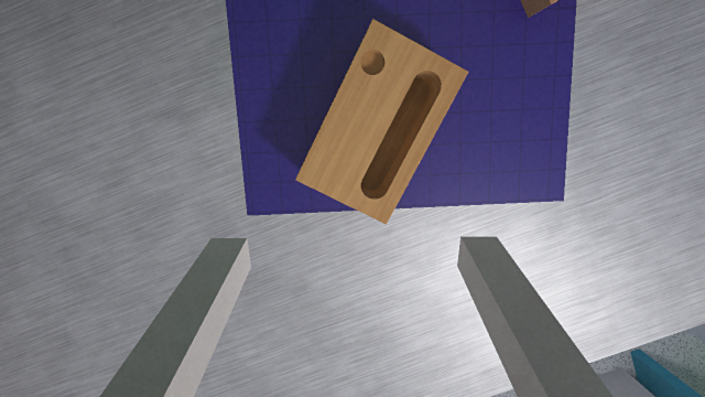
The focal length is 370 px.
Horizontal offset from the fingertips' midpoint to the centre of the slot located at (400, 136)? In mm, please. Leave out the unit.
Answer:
63
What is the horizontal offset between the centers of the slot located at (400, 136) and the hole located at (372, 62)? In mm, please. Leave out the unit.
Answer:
83
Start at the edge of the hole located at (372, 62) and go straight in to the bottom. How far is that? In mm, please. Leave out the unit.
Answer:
14
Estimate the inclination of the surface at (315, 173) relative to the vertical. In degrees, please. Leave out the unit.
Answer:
90
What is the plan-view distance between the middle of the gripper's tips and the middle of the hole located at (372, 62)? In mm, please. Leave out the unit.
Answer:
110
